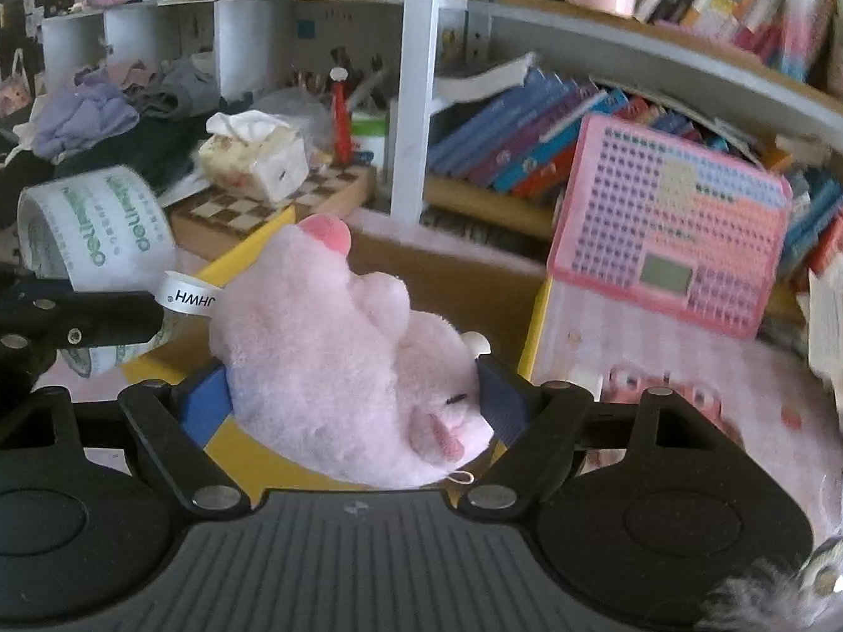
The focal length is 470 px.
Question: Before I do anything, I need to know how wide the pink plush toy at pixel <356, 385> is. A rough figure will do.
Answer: About 6 centimetres.

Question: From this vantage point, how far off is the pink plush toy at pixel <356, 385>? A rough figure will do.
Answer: About 12 centimetres.

